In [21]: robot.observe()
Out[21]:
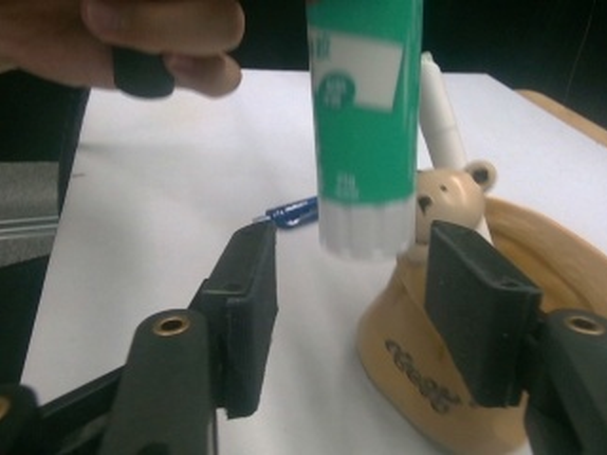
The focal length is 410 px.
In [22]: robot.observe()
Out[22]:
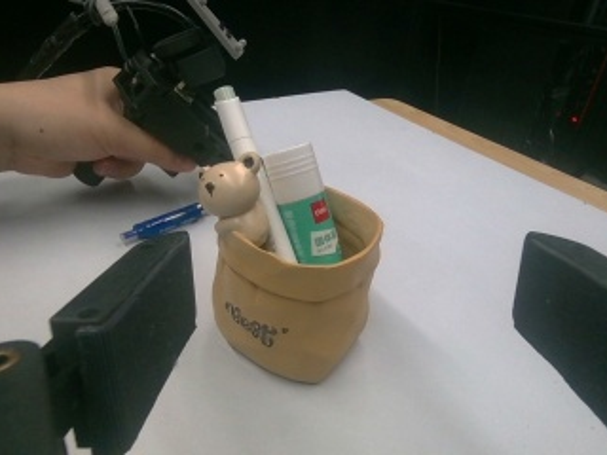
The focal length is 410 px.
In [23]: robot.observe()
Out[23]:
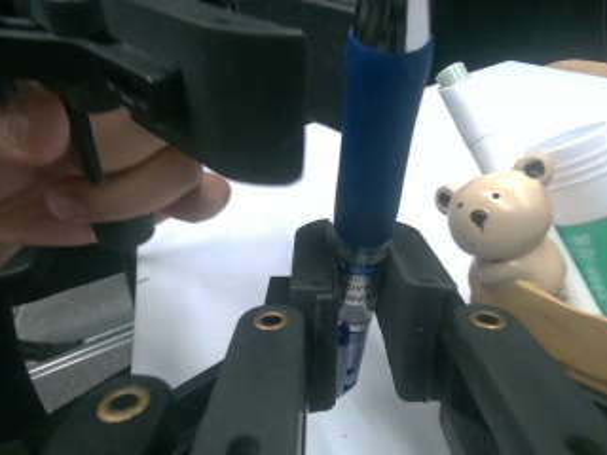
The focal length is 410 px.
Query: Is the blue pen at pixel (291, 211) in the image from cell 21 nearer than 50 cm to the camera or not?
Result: Yes
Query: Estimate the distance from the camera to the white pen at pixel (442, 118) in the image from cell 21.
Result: Around 15 cm
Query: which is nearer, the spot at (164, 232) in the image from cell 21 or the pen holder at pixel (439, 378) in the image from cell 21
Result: The pen holder at pixel (439, 378) in the image from cell 21
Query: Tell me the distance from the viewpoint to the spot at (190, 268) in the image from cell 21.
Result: Around 23 cm
